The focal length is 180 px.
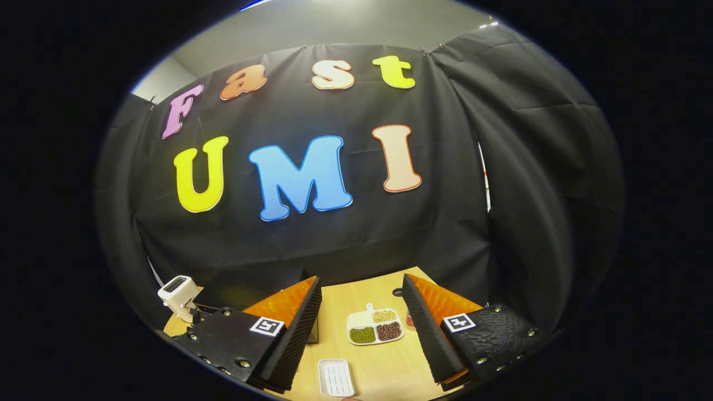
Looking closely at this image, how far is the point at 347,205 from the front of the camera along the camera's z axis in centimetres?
64.7

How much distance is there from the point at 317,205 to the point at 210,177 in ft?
1.474

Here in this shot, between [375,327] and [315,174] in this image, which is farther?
[315,174]

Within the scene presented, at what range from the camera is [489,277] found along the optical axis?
0.636 m

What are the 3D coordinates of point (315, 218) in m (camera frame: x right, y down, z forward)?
(-0.150, 0.060, 0.628)

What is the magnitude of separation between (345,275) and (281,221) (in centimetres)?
34.7

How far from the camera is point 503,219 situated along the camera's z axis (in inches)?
22.49

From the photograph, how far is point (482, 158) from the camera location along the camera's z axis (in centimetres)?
64.9

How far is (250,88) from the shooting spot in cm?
48.7

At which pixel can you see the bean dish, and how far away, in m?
(374, 327), 0.384 m

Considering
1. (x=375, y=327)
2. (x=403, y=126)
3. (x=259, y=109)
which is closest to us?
(x=375, y=327)

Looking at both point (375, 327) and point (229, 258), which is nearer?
point (375, 327)

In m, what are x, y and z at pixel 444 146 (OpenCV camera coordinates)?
(0.385, -0.286, 0.679)

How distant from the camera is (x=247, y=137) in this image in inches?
20.86

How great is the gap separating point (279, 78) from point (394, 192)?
2.494 ft

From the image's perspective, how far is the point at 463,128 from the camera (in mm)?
649

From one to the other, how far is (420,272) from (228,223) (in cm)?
80.1

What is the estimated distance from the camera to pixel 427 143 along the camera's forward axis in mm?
681
